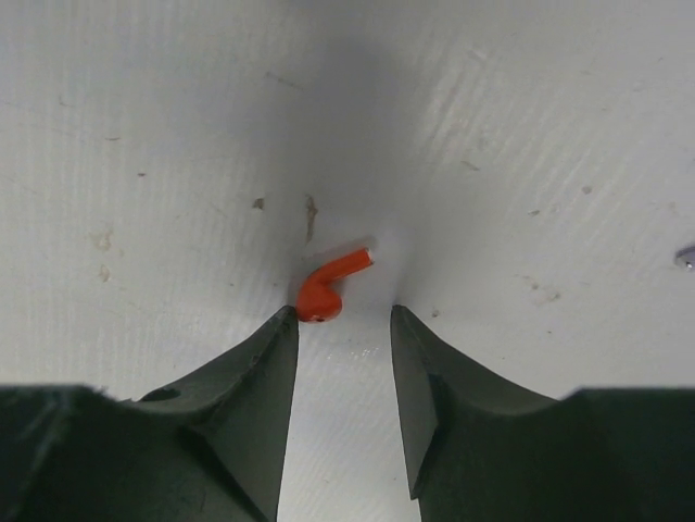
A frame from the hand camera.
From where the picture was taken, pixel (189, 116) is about 117 mm away.
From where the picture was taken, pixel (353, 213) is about 132 mm away.
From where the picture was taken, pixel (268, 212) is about 131 mm away.
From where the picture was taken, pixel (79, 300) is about 147 mm away.
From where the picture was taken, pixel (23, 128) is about 117 mm away.
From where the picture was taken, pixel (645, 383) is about 171 mm away.
